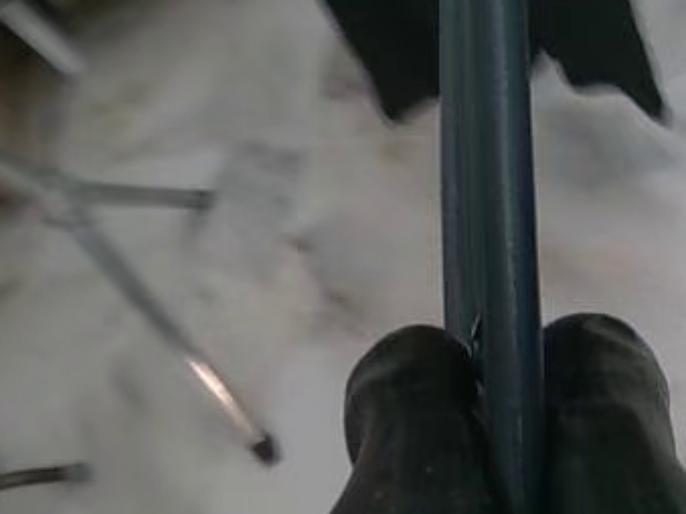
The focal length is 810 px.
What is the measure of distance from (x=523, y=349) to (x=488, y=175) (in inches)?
0.76

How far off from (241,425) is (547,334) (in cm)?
92.0

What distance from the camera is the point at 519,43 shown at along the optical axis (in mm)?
90

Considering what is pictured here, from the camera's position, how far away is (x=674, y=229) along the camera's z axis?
83.4 centimetres

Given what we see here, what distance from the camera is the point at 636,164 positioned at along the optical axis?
0.894 meters

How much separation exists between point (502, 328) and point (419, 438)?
14 millimetres

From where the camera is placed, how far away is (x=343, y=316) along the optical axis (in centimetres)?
100.0

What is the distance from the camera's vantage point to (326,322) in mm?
1009

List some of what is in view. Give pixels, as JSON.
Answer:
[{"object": "hanger", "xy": [488, 88]}]

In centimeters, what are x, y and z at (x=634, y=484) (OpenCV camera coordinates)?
(2.4, 1.8, 6.3)

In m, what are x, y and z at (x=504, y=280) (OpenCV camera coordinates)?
(0.016, 0.002, 0.079)

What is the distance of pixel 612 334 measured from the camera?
86 mm

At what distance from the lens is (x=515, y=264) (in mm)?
80

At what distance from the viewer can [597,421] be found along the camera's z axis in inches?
2.79
